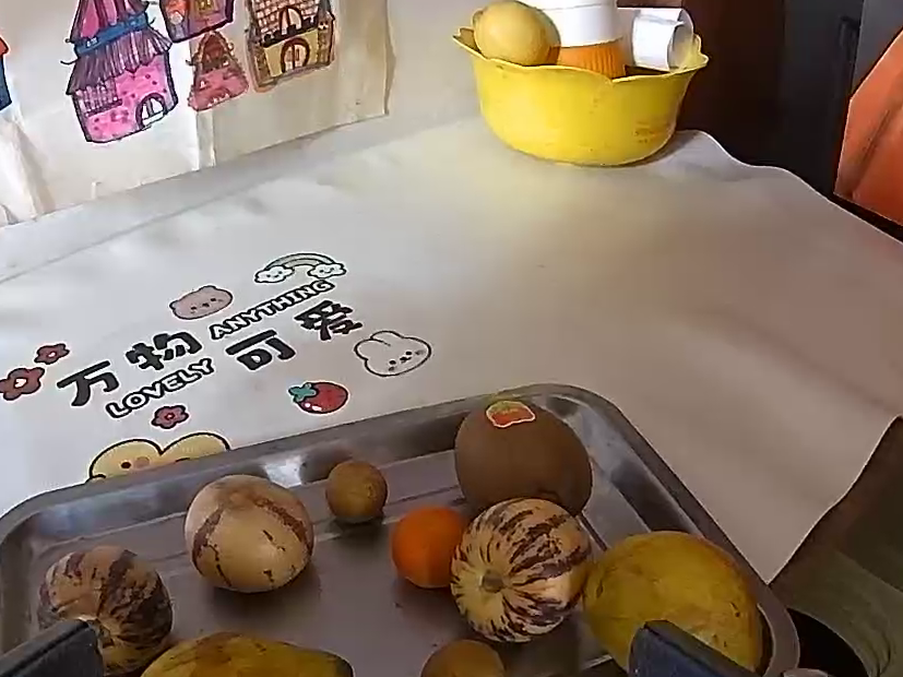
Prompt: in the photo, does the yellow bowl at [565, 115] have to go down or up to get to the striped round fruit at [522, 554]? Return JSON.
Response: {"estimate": "down"}

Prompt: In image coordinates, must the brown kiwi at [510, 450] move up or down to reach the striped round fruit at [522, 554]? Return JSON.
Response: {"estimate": "down"}

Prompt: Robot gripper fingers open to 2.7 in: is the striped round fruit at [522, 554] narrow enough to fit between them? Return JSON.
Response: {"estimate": true}

